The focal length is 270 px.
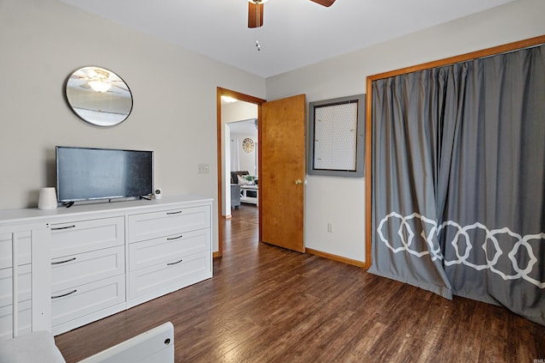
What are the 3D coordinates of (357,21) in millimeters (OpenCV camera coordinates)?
(781, -1473, 2452)

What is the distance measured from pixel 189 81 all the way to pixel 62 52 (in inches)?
46.4

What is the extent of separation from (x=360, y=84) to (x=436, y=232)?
1.76m

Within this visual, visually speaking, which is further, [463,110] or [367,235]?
[367,235]

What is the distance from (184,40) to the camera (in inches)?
113

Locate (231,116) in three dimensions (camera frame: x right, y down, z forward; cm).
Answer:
(-89, -141, 578)

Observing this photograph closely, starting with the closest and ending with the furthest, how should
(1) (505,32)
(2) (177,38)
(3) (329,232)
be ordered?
1. (1) (505,32)
2. (2) (177,38)
3. (3) (329,232)

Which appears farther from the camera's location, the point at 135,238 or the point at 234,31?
the point at 234,31

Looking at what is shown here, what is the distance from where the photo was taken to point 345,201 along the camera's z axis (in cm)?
321

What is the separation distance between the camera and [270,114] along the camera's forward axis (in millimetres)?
3824

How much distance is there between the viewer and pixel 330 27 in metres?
2.57

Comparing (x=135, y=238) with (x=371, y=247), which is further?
(x=371, y=247)

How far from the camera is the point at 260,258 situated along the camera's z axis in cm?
337

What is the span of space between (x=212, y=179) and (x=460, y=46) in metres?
2.87

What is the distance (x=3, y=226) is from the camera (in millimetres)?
1586

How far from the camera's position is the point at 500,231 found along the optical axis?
7.20 ft

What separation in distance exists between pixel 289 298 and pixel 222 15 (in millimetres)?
2573

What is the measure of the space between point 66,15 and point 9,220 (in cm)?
172

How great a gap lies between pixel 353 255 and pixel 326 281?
61 cm

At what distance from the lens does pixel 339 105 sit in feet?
10.5

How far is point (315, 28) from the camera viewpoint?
2585 mm

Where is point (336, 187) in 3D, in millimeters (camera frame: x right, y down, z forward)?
(794, 74, 3290)

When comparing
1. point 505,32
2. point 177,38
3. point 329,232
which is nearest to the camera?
point 505,32
